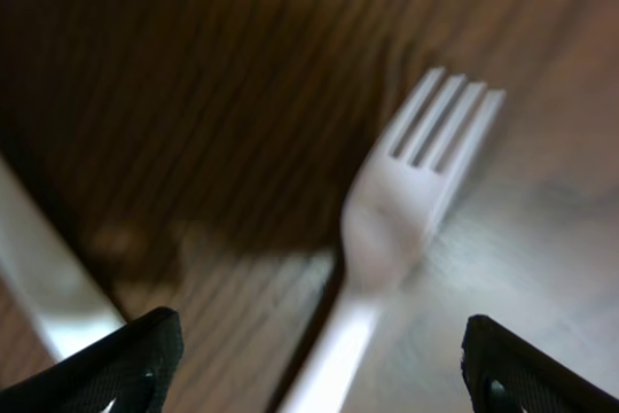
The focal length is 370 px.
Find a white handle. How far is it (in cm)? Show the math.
Location: (319, 390)
Endpoints: (314, 346), (356, 368)
Apparent span = √((356 − 314)² + (368 − 346)²) = 47 px
Actual span ≈ 1.7 cm
Distance from the camera = focal length × actual span / apparent span = 370 × 1.7 / 47 = 13.4 cm
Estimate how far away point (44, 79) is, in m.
0.09
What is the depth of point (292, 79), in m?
0.10
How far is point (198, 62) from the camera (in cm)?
9.5
